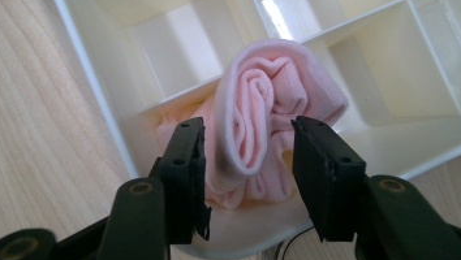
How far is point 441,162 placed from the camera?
0.095 metres

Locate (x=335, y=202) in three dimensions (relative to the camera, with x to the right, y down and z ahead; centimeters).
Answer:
(2.6, 1.8, 7.2)

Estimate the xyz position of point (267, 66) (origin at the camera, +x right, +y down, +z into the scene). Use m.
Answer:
(0.014, -0.024, 0.106)

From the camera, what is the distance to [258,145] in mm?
101

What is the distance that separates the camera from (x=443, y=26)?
0.173 meters

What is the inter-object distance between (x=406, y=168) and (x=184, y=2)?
0.140m

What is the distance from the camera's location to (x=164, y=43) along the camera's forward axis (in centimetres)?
16.4

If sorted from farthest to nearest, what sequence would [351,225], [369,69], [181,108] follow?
[369,69] > [181,108] > [351,225]

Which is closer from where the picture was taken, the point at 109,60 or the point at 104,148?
the point at 109,60

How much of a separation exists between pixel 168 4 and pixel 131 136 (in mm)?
93

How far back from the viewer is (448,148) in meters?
0.098

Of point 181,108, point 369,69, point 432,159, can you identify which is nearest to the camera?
point 432,159

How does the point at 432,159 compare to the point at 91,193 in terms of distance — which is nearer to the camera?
the point at 432,159

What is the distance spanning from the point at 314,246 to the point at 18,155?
0.587 ft

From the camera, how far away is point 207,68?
166 millimetres

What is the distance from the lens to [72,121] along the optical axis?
16.2 centimetres

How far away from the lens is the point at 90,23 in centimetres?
10.9

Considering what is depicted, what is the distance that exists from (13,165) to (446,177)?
255mm

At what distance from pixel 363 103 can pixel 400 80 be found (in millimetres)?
25

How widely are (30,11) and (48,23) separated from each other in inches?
0.52

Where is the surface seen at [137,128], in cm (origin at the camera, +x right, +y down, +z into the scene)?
(-3.7, -0.1, 11.2)

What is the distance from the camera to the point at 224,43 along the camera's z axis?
0.546 feet

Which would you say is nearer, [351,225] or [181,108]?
[351,225]
